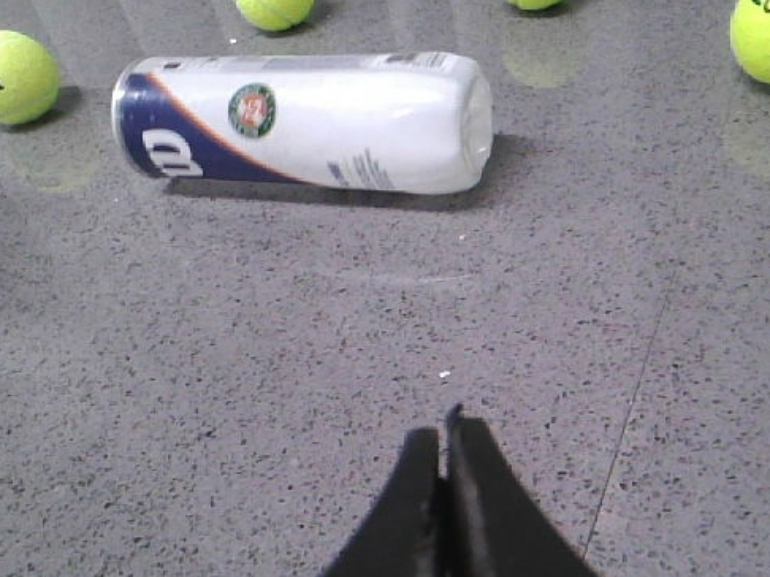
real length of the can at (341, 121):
21.2 cm
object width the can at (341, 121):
6.8 cm
